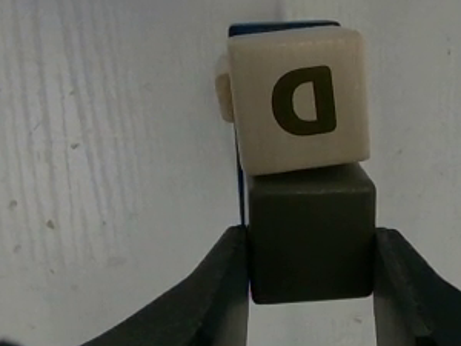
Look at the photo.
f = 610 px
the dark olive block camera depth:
5.3 inches
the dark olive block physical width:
1.1 inches
